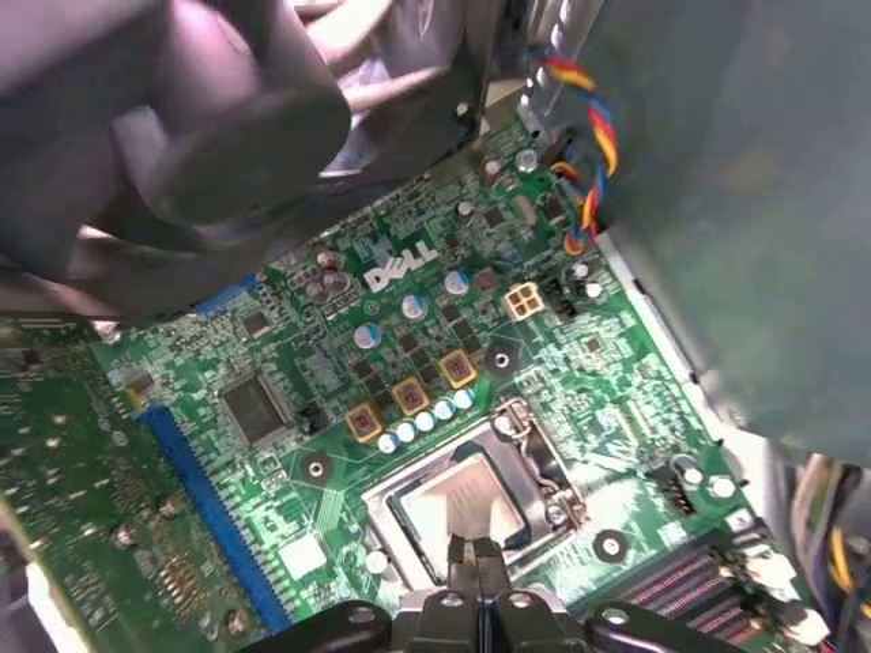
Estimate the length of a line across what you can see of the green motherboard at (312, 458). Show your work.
Physical size ~ 18.3 cm
Edge pixels: (44, 565), (644, 328)
Size in the image = sqrt((644 - 44)**2 + (565 - 328)**2) = 645 px
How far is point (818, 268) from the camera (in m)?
0.11
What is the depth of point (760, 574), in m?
0.17
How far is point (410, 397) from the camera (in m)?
0.18
